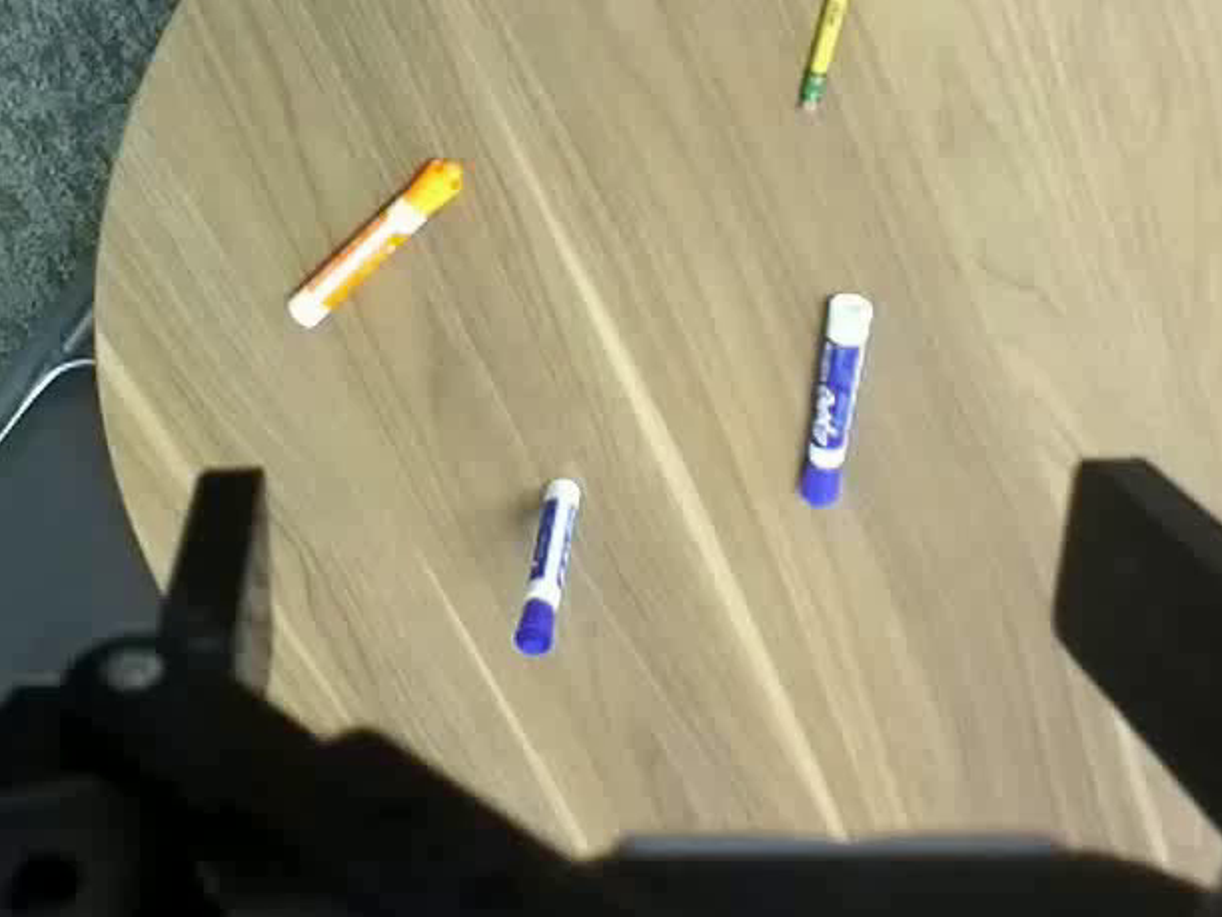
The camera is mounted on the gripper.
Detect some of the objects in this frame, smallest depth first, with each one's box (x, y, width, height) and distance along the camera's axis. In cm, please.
1. blue marker: [799, 294, 74, 213], 69.9 cm
2. orange marker: [288, 158, 175, 172], 70.3 cm
3. blue marker: [513, 477, 70, 178], 77.1 cm

